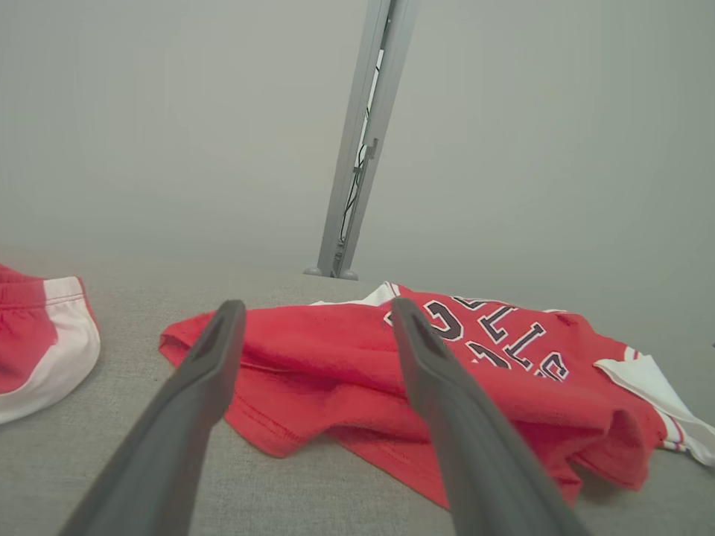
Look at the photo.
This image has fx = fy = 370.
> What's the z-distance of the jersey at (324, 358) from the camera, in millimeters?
It's 233 millimeters away.
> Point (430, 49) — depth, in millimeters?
The depth is 595 millimeters.
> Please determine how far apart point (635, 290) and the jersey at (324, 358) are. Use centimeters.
It comes to 89.7 centimeters.
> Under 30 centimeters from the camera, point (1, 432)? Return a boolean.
true
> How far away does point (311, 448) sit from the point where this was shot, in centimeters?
21.4 centimeters, roughly.
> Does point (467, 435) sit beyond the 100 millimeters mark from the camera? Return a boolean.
false
